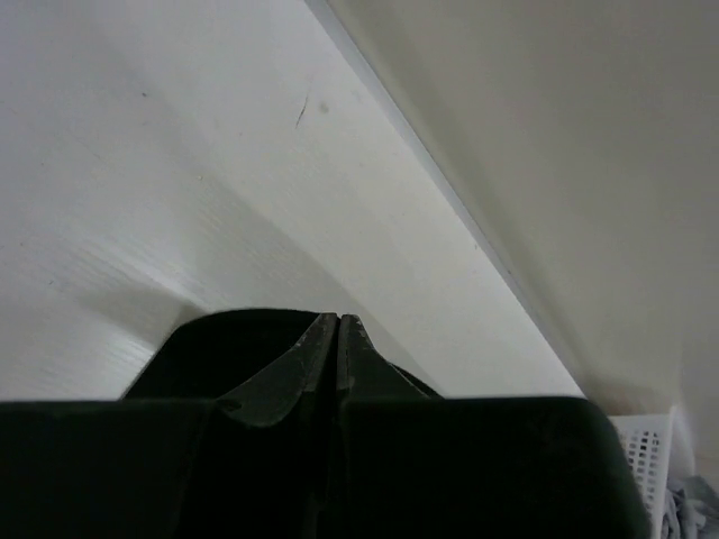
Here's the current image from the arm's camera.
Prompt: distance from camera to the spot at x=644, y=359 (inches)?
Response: The spot at x=644, y=359 lies at roughly 22 in from the camera.

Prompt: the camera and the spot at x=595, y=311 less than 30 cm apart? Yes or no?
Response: No

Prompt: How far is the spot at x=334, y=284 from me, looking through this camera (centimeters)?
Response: The estimated depth of the spot at x=334, y=284 from the camera is 30 cm.

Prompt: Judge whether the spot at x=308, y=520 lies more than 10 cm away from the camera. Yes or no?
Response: No

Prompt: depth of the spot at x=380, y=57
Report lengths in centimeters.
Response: The spot at x=380, y=57 sits 33 cm from the camera.

